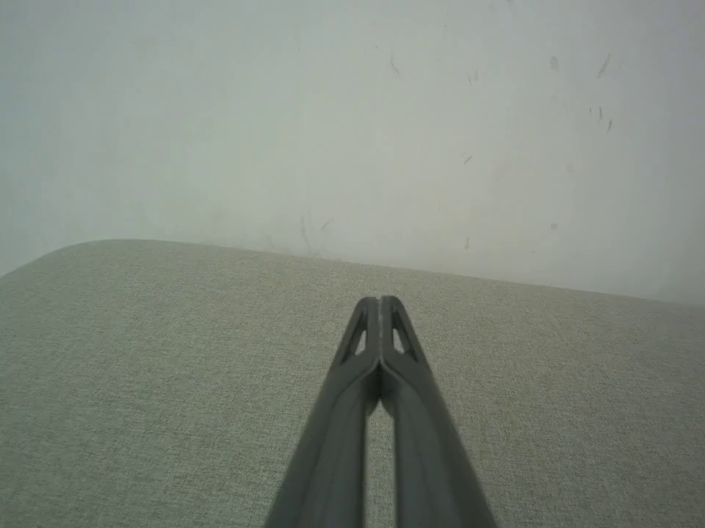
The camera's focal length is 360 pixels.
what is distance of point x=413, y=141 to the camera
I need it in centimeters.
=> 49.2 cm
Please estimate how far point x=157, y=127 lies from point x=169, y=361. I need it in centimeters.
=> 41.3 cm
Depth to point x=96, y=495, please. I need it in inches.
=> 7.8 in
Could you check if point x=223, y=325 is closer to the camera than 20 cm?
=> No
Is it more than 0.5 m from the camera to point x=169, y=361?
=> No
